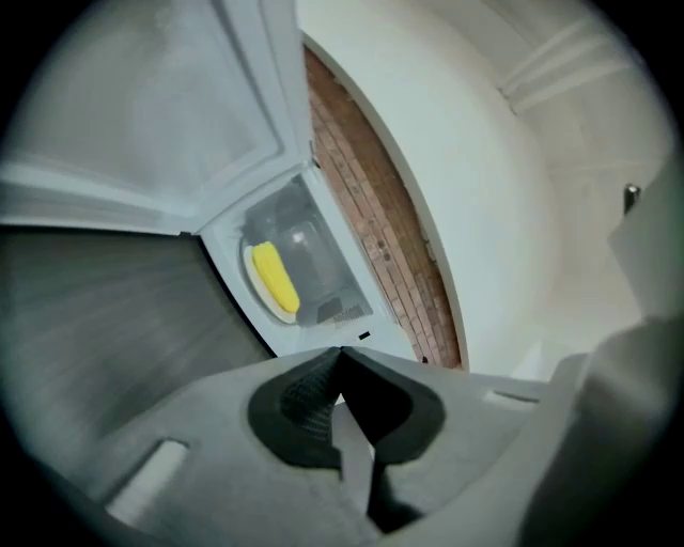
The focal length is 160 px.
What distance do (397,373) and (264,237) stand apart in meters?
0.505

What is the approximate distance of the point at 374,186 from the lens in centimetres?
70.9

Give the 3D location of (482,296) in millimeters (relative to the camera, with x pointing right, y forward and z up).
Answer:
(805, 748, -139)

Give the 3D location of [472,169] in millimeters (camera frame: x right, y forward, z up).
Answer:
(671, 607, 529)

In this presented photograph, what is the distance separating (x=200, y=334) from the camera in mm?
170

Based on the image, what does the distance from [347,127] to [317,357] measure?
0.950m

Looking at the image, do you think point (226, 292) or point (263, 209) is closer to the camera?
point (226, 292)

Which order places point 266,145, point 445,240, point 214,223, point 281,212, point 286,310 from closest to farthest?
point 266,145 < point 214,223 < point 286,310 < point 281,212 < point 445,240

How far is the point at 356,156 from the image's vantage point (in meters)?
0.675

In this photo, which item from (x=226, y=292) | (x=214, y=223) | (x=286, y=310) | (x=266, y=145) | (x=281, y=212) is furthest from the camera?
(x=281, y=212)

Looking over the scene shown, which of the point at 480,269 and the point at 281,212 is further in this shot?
the point at 480,269

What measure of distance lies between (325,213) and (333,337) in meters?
0.221

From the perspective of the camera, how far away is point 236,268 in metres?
0.257

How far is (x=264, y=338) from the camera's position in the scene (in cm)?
27.5

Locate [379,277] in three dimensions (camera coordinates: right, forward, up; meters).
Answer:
(0.190, 0.797, -0.025)

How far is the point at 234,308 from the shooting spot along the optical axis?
0.876 ft

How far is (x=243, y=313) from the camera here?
28.1 cm

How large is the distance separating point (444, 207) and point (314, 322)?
28.21 inches

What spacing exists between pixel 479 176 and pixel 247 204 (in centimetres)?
103.1

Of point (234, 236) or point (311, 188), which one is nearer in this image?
point (311, 188)

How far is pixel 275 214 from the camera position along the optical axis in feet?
1.400

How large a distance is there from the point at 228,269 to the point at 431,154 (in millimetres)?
869

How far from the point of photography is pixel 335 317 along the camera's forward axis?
338mm
